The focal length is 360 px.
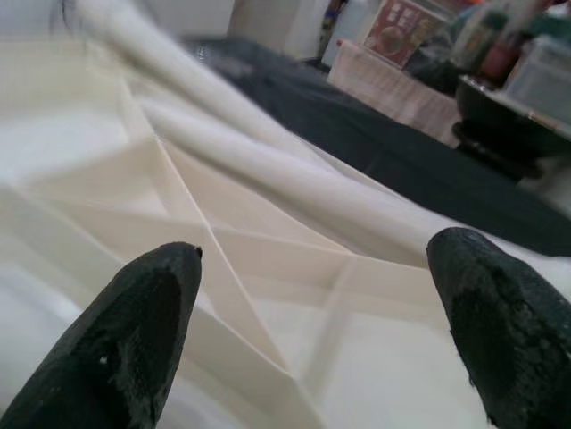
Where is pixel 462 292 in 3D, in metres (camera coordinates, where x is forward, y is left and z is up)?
(0.082, -0.041, -0.019)

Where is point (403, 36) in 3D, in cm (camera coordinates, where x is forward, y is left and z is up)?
(112.7, -37.6, 54.5)

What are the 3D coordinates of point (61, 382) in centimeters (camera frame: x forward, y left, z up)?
(5.7, 3.5, -2.7)

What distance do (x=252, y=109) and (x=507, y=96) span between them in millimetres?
779

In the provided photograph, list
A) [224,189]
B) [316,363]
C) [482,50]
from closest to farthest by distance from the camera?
[316,363] → [224,189] → [482,50]

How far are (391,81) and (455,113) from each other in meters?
0.225

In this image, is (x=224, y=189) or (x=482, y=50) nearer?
(x=224, y=189)

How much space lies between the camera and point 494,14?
40.51 inches

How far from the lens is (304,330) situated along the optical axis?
0.586 ft

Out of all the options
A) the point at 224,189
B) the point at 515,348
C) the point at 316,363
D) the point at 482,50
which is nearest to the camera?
the point at 515,348

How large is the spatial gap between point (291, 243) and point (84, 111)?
177 millimetres

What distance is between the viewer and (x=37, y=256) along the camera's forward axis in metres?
0.147

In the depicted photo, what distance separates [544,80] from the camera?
78.8 centimetres

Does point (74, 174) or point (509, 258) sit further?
point (74, 174)

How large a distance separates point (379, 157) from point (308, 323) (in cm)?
30.6

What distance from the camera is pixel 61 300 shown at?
0.139 metres

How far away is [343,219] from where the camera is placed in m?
0.222

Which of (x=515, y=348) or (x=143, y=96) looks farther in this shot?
(x=143, y=96)

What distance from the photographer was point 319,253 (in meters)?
0.205

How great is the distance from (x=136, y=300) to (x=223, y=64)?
0.468m

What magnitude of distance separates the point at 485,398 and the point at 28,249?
0.165 meters

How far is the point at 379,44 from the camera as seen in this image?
1.172m

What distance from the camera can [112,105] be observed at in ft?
0.883
